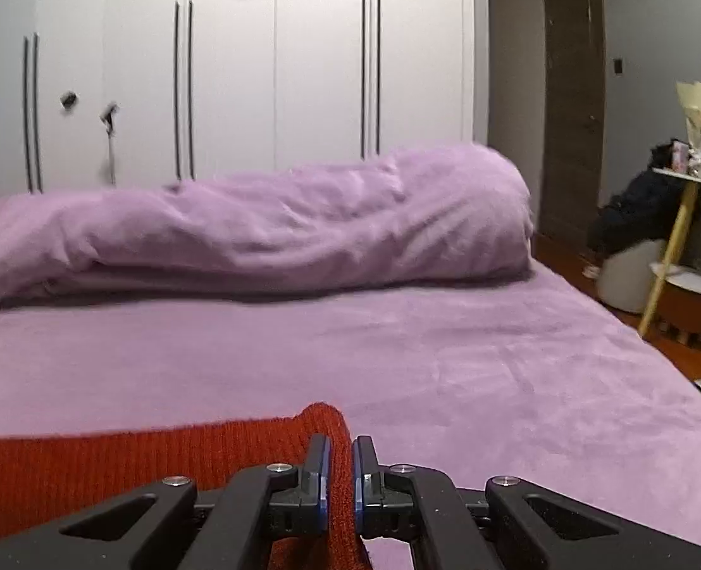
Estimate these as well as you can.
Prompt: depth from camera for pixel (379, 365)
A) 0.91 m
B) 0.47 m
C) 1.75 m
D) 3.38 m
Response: B

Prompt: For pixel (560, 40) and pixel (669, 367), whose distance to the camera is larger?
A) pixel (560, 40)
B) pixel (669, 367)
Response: A

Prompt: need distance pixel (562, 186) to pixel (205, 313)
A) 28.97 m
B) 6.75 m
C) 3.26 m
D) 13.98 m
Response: C

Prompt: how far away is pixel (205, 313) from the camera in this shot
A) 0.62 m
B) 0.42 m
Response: A

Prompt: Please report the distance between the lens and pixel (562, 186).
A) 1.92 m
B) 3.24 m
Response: B

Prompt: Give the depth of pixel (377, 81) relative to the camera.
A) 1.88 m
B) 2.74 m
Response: A

